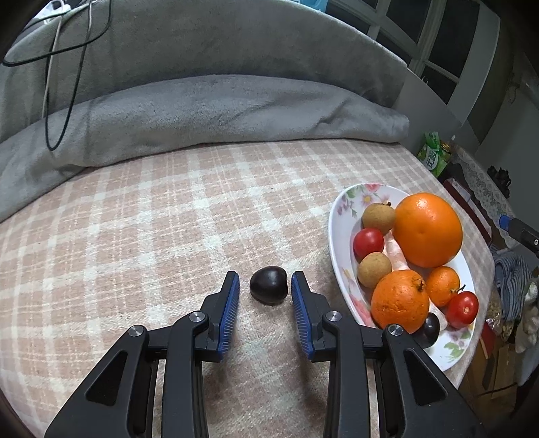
Operator: If you push the checked bed cover located at (151,219) toward the centre of the photo, on which side of it are you, right or left?
Robot: left
Operator: If this photo were flipped top-to-bottom, on which side of centre would the checked bed cover located at (151,219) be: right or left?
Robot: left
